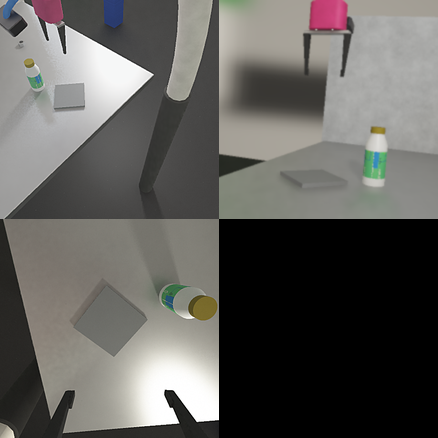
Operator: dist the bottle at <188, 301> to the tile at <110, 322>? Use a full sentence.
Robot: Between the bottle at <188, 301> and the tile at <110, 322>, the distance is 14.5 centimetres.
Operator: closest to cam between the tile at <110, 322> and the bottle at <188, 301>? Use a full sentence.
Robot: Of the tile at <110, 322> and the bottle at <188, 301>, the camera is closer to the bottle.
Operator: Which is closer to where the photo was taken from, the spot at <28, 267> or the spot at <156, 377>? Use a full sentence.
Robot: Of the spot at <28, 267> and the spot at <156, 377>, the one in front from the camera's view is the spot at <28, 267>.
